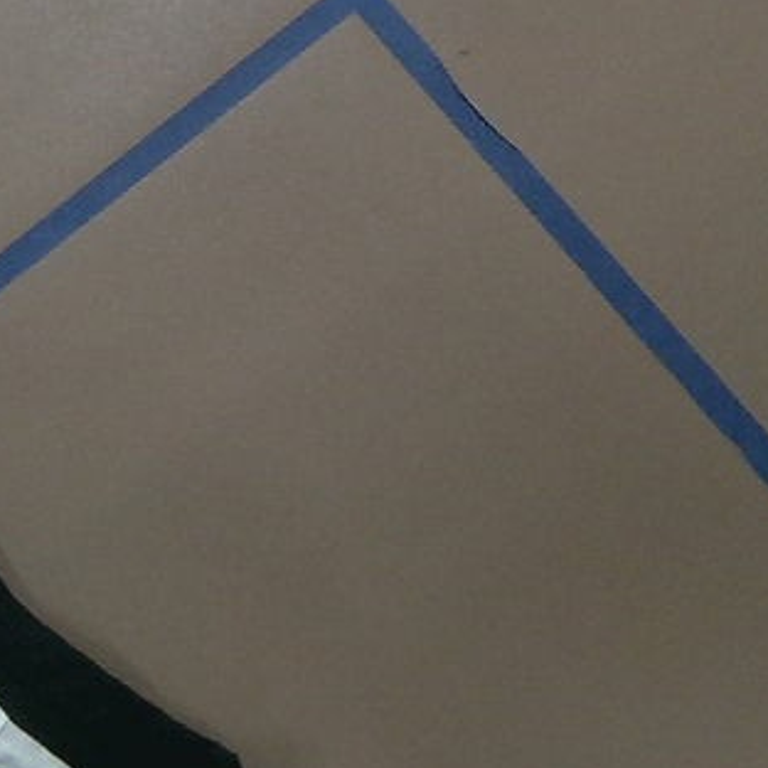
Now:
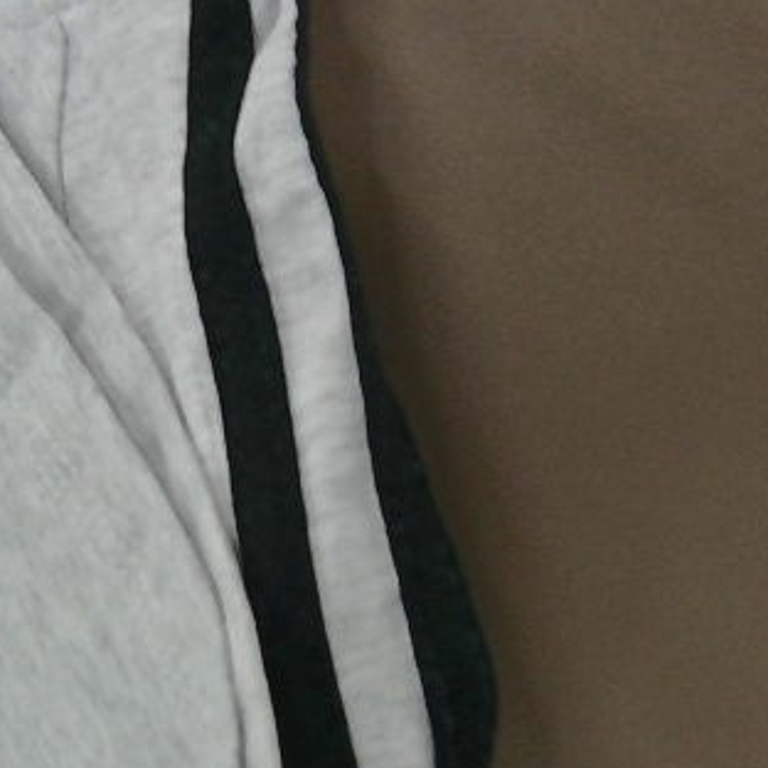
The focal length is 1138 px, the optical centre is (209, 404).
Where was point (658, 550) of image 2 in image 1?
out of view
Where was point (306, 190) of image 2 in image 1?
out of view
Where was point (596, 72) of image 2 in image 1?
out of view
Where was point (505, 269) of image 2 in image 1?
out of view
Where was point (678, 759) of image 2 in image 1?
out of view
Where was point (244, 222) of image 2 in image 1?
out of view
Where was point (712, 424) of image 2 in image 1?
out of view
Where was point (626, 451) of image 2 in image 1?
out of view
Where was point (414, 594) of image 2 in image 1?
out of view
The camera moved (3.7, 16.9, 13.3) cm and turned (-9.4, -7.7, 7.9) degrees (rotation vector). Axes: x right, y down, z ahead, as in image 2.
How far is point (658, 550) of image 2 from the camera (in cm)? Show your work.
In image 1: out of view, so can't triangulate
Estimated depth ≈ 19.6 cm
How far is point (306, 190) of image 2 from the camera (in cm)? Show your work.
In image 1: out of view, so can't triangulate
Estimated depth ≈ 20.6 cm
